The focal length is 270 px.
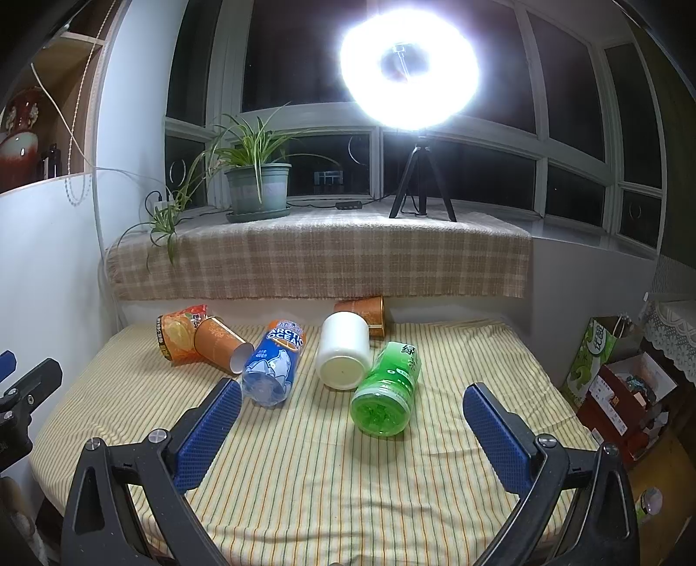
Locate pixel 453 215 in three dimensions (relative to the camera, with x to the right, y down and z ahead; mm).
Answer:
(198, -166, 470)

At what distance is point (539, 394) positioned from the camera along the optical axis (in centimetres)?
30.1

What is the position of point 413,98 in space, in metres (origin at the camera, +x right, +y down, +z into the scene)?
(0.127, -0.407, 0.411)

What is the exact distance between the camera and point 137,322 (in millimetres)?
500

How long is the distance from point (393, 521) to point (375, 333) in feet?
0.993

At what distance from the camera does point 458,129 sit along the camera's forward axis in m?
0.974

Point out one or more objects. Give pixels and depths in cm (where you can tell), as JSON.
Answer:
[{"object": "orange printed cup", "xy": [218, 344], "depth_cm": 35.5}, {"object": "brown cup", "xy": [363, 309]}, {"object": "white cup", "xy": [343, 350], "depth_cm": 32.2}, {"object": "green cup", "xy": [387, 391], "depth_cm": 25.5}, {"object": "blue Arctic Ocean can", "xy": [273, 366], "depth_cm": 30.1}, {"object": "windowsill", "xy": [318, 257], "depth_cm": 44.8}]

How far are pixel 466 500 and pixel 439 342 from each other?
0.925ft

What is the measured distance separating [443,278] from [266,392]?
352mm

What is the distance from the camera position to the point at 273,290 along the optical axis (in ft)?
1.555

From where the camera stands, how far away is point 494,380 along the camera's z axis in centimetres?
34.3

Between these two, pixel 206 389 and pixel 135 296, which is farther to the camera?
pixel 135 296

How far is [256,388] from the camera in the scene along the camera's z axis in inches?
11.71

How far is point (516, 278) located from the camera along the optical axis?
45.5 centimetres

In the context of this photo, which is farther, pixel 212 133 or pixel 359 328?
pixel 212 133

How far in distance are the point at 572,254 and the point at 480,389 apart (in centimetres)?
58.3

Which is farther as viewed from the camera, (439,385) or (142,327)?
(142,327)

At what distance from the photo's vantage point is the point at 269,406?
1.039ft
